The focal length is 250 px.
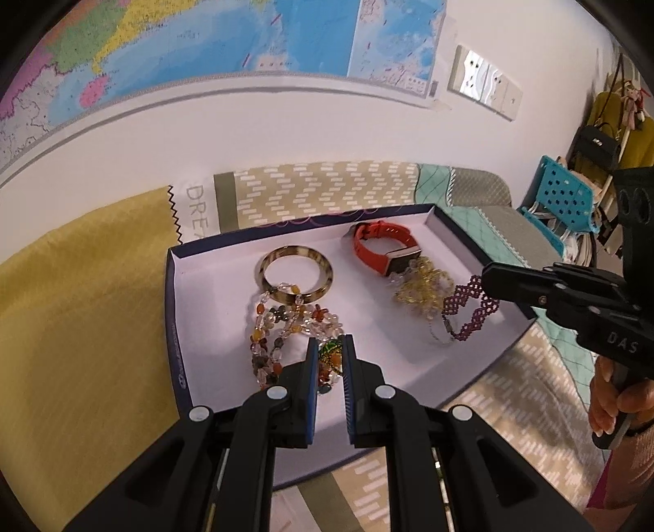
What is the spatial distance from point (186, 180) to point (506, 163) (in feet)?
2.231

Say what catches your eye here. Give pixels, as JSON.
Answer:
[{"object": "orange-strapped watch", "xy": [384, 246]}, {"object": "multicolour bead strand", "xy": [282, 319]}, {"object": "yellow cloth", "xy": [82, 307]}, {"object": "purple lattice bead bracelet", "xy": [466, 297]}, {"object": "yellow crystal bracelet", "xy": [425, 291]}, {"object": "tortoiseshell bangle", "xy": [296, 278]}]

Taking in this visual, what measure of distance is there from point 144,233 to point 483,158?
0.610 m

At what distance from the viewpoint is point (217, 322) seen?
0.565 feet

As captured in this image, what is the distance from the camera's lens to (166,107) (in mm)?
163

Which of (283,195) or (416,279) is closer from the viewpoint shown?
(416,279)

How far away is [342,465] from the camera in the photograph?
3.94 inches

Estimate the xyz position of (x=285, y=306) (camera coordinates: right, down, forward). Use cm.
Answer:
(-3.1, 1.7, 18.1)

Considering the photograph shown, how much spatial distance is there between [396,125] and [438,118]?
8.9cm

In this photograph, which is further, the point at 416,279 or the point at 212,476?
the point at 416,279

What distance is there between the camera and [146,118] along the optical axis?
15.9 cm

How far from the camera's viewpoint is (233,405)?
136 mm

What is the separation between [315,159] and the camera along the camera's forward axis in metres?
0.289

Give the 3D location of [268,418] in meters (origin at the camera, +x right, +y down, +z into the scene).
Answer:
(-0.019, 0.042, 0.068)

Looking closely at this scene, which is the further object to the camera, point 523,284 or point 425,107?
point 425,107

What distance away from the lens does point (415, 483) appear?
1.67 inches

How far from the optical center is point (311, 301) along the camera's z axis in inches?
7.61

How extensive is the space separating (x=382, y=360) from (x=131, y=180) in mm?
307
